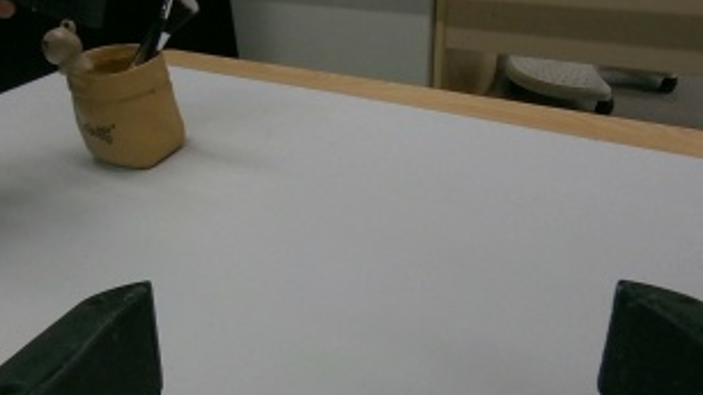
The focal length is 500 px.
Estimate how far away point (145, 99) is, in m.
0.38
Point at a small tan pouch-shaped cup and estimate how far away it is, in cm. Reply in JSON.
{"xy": [127, 111], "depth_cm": 37.4}
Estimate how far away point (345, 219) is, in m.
0.33
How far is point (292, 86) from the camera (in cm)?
56.8
